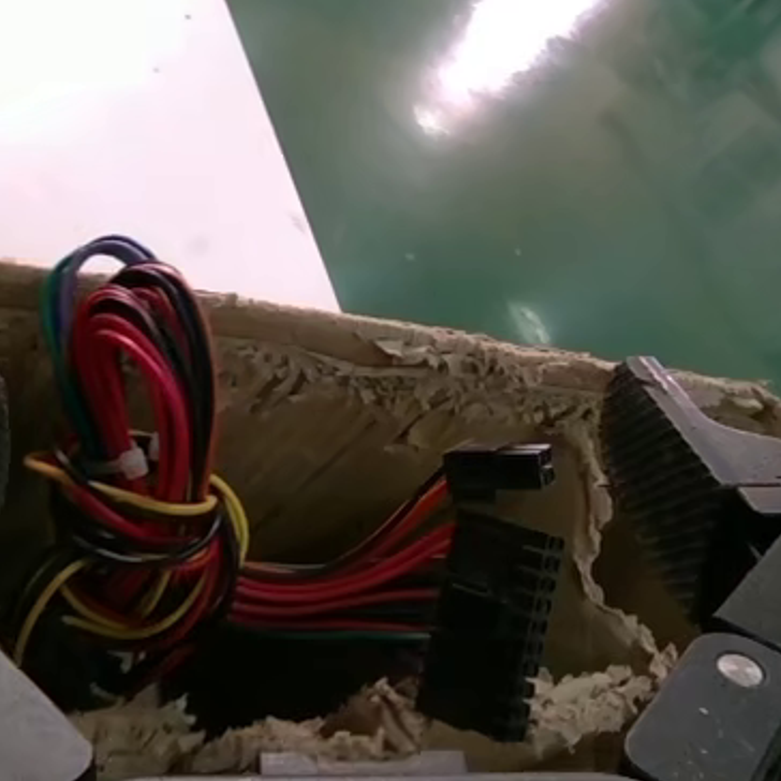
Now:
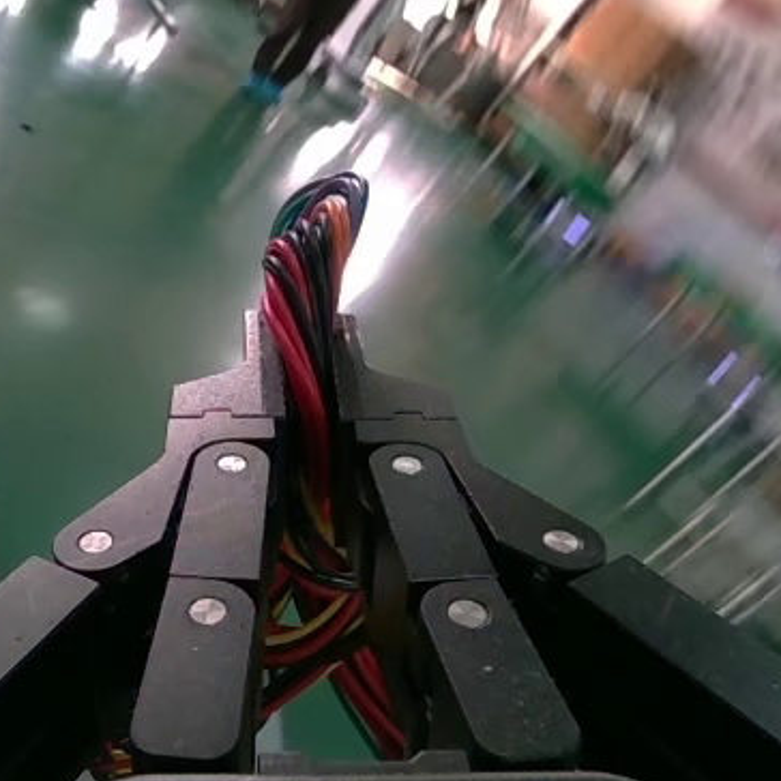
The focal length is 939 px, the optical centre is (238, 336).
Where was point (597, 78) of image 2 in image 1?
out of view
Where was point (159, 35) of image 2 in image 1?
out of view
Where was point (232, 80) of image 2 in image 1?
out of view
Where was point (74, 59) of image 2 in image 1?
out of view
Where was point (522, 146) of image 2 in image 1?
out of view
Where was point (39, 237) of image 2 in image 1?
out of view
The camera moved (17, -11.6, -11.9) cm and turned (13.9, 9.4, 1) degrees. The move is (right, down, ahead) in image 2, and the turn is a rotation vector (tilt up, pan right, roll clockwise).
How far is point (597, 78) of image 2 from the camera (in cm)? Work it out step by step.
Match in image 1: out of view, so can't triangulate
Depth ≈ 687.4 cm
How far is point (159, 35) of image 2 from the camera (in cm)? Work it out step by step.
Match in image 1: out of view, so can't triangulate
Depth ≈ 495.5 cm
